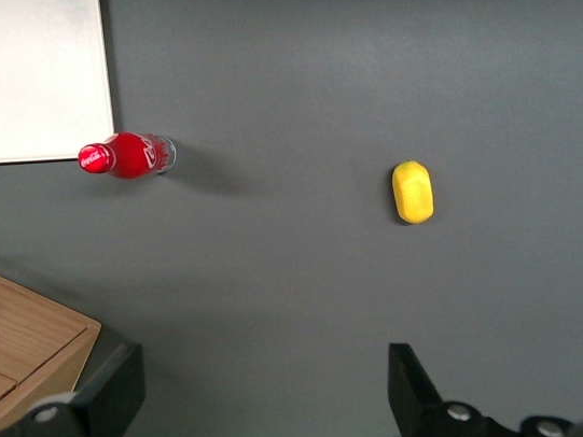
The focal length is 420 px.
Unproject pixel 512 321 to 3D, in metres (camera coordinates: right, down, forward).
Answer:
(0.319, 0.149, 0.602)

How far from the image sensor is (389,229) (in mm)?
578

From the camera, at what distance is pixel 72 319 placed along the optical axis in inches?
22.41

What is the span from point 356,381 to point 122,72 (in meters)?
0.54

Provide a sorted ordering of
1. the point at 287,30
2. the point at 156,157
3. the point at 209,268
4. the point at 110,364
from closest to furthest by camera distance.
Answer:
the point at 110,364, the point at 156,157, the point at 287,30, the point at 209,268

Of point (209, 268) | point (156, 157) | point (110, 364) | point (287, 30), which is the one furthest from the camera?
point (209, 268)

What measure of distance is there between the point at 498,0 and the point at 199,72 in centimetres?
40.3

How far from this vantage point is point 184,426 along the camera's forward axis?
617 millimetres

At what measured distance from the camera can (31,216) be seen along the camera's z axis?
1.855ft

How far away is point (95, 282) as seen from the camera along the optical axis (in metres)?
0.58

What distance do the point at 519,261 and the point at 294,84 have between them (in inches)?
15.76

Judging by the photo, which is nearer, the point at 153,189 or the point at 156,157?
the point at 156,157

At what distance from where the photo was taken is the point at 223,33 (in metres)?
0.53

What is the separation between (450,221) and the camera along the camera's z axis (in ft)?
1.90

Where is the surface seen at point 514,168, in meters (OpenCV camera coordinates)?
(0.306, -0.069, 0.569)

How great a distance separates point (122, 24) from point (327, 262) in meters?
0.42

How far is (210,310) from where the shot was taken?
1.937 feet

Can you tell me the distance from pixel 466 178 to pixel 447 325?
0.21 metres

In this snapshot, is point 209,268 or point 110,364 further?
point 209,268

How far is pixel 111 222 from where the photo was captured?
0.57m

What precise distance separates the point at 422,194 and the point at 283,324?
0.26 metres

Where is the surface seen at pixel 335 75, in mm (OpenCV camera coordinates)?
(58, -189, 545)

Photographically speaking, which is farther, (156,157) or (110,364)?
(156,157)
